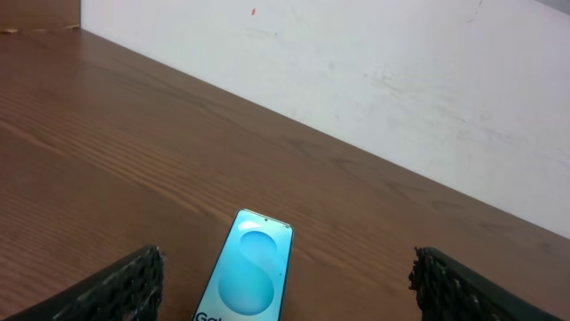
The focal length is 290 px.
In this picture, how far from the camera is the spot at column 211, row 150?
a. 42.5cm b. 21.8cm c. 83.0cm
a. 42.5cm
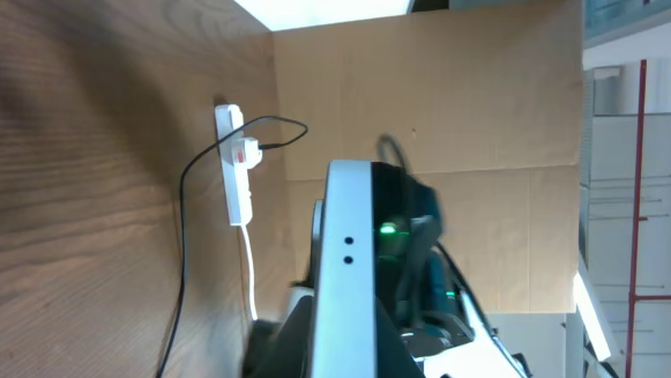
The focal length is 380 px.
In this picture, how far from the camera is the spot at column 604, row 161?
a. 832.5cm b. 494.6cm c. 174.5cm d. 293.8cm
d. 293.8cm
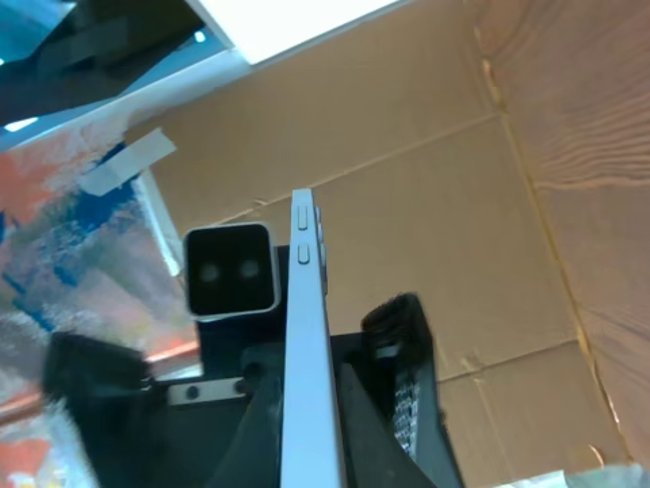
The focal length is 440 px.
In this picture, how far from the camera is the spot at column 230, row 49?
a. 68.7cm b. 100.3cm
a. 68.7cm
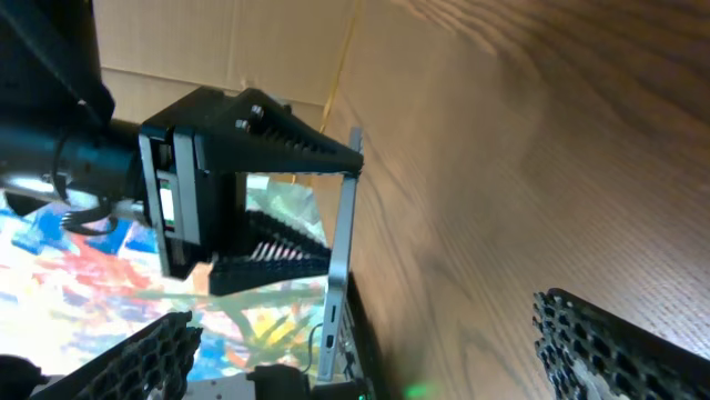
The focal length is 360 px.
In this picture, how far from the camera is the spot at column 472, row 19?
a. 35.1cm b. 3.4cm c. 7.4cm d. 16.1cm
a. 35.1cm
